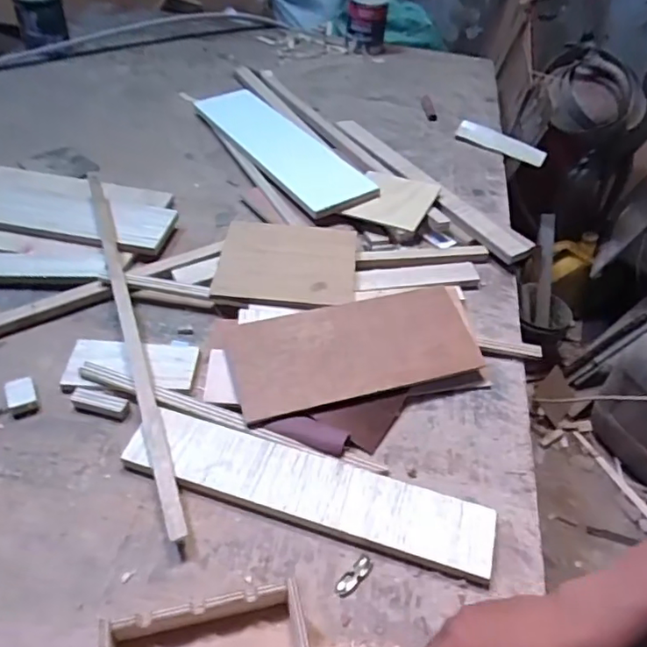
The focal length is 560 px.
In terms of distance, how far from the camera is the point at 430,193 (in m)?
0.999

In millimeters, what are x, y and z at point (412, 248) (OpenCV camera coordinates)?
(147, -124, 929)

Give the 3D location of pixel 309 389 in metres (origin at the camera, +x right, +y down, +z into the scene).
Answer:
(-0.016, 0.079, 0.673)

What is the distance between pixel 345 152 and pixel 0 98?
80.1 centimetres

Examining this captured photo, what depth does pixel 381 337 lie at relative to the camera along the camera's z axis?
73.4 centimetres

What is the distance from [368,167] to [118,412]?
67.0cm

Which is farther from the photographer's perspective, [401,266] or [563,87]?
[563,87]

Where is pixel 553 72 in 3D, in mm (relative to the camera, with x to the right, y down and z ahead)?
(662, -723, 1617)

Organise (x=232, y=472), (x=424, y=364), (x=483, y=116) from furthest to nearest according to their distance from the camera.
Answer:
1. (x=483, y=116)
2. (x=424, y=364)
3. (x=232, y=472)

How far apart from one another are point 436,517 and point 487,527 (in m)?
0.052

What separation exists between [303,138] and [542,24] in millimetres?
1572

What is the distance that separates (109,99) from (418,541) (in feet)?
4.390

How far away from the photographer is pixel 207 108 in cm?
130.4

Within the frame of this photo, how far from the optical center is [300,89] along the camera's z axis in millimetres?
1457

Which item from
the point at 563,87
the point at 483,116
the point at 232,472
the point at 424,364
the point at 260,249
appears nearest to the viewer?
the point at 232,472

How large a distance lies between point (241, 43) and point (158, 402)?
146.2cm

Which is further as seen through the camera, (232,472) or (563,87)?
(563,87)

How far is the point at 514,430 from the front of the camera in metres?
0.694

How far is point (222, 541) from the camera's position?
57.5 centimetres

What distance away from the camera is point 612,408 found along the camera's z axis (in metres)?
1.488

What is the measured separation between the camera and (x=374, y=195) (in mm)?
976

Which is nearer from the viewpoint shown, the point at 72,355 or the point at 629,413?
the point at 72,355

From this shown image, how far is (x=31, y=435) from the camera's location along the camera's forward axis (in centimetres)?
65.1
